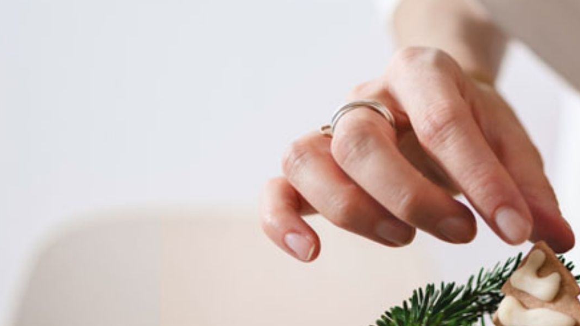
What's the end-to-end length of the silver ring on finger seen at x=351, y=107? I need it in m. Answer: 0.023 m.
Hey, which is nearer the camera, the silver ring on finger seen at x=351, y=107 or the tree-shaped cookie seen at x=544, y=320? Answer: The tree-shaped cookie.
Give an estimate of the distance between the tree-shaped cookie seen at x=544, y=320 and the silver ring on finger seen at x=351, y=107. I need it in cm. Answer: 11.3 cm.
